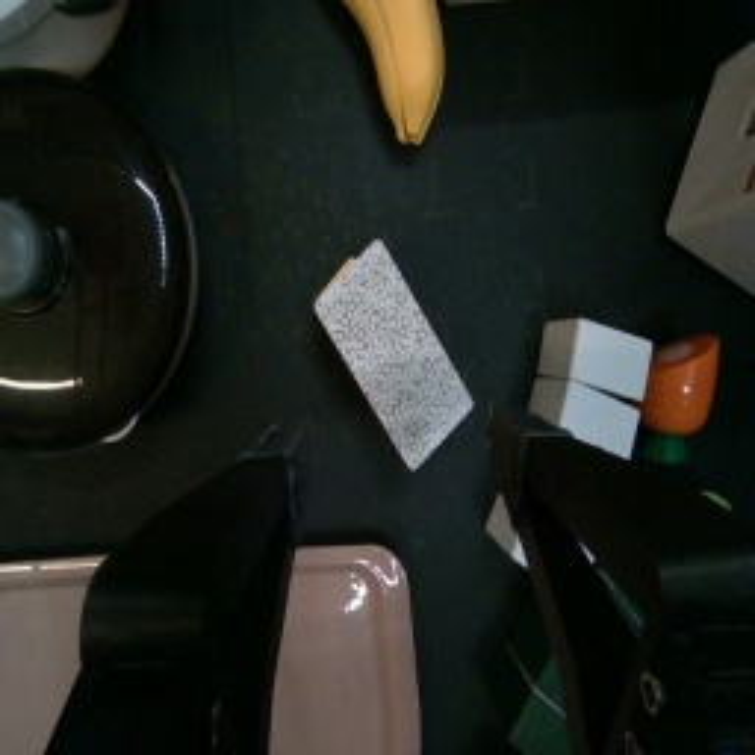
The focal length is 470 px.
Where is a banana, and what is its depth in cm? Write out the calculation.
Position in the image: (405, 36)
Edge pixels: (378, 73), (444, 47)
Apparent size = sqrt((444 - 378)**2 + (73 - 47)**2) = 71 px
True size ~ 3.4 cm
Depth = focal length * true size / apparent size = 470 * 3.4 / 71 = 22.5 cm
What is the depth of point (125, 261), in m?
0.178
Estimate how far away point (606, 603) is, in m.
0.108
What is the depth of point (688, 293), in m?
0.260
